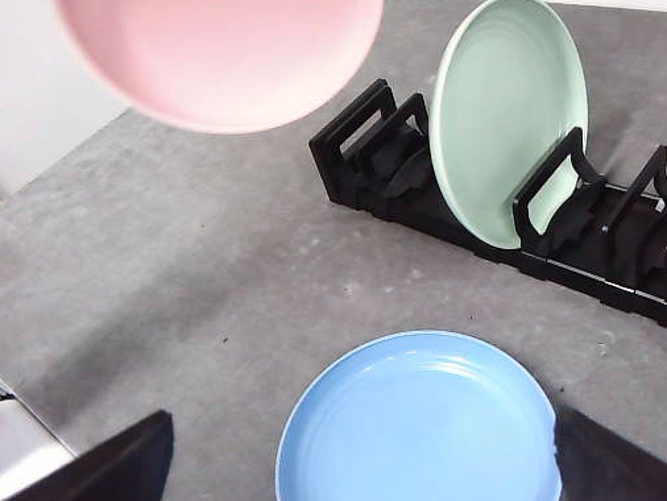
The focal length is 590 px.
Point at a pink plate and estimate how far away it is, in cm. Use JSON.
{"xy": [215, 37], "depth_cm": 37.4}
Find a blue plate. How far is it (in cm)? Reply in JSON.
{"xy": [421, 458], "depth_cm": 42.5}
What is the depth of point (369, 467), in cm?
43.0
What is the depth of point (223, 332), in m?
0.563
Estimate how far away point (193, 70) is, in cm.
37.6
